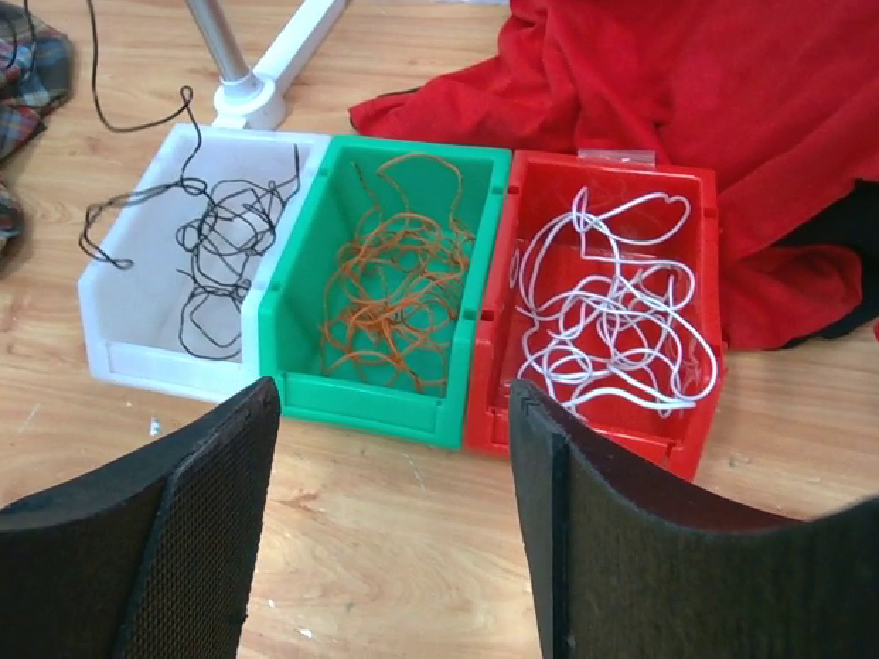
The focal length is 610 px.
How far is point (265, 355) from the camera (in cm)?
34.7
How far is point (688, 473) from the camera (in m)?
0.306
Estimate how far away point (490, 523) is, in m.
0.342
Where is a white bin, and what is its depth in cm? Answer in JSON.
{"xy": [130, 299], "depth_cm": 39.7}
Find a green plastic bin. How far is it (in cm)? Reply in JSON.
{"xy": [372, 405], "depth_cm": 34.2}
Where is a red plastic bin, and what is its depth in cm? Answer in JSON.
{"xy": [551, 177], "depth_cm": 37.6}
